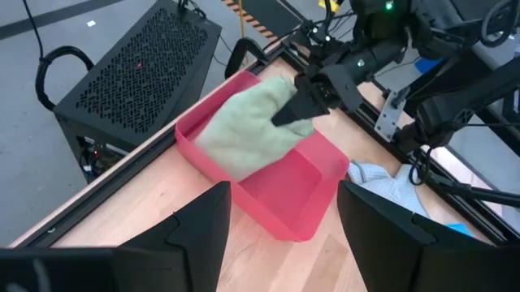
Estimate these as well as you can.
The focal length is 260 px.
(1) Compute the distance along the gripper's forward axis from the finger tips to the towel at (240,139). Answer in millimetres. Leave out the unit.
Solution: 265
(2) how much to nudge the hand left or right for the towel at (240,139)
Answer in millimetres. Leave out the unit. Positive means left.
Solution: +42
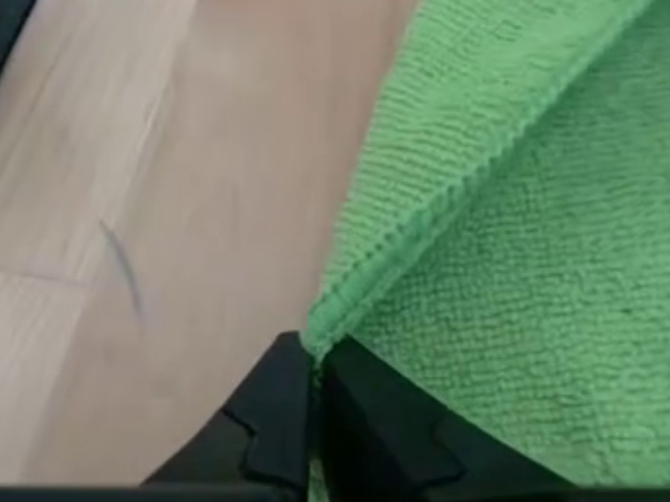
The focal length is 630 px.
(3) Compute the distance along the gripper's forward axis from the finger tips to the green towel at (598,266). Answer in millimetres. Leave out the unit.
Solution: 6
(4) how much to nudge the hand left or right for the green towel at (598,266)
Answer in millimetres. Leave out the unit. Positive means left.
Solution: -51
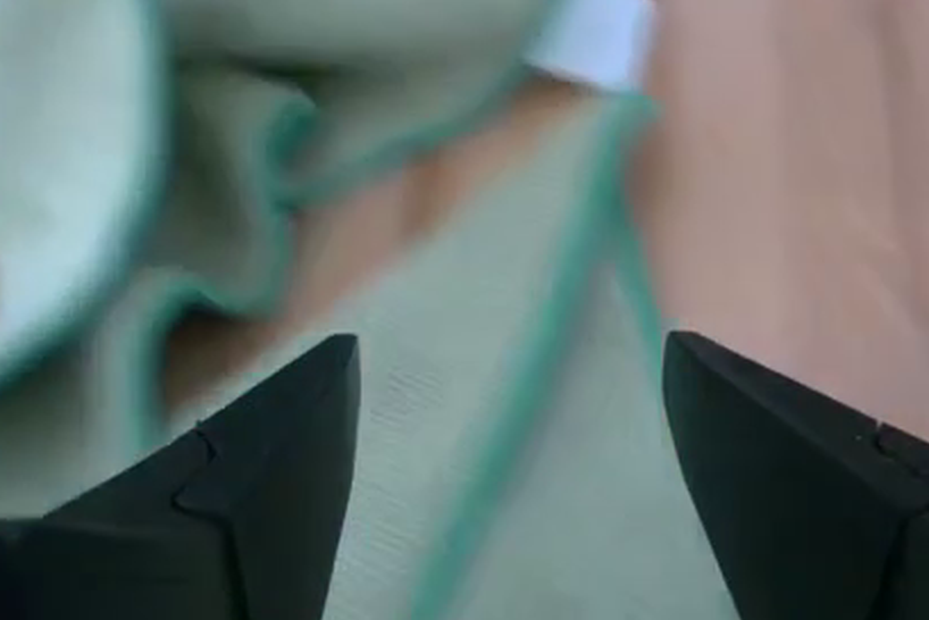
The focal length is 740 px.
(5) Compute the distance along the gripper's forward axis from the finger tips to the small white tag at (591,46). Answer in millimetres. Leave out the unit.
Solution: 101
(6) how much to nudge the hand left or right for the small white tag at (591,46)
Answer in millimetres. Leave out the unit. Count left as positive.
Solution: -27
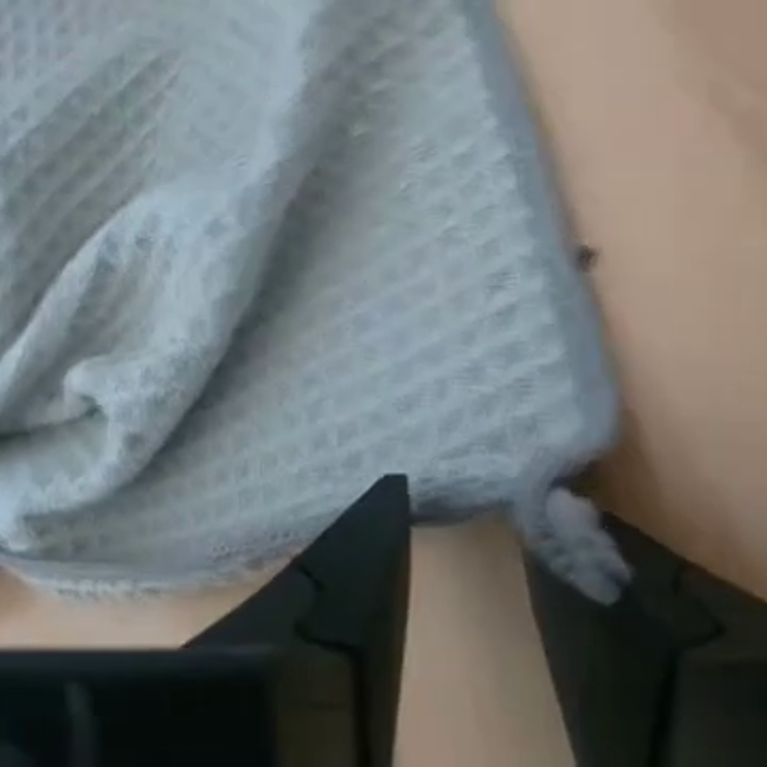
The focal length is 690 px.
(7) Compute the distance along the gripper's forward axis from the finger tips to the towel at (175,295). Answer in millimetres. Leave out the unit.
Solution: 44
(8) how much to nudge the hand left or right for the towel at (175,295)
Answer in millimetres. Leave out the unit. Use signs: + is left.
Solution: +58
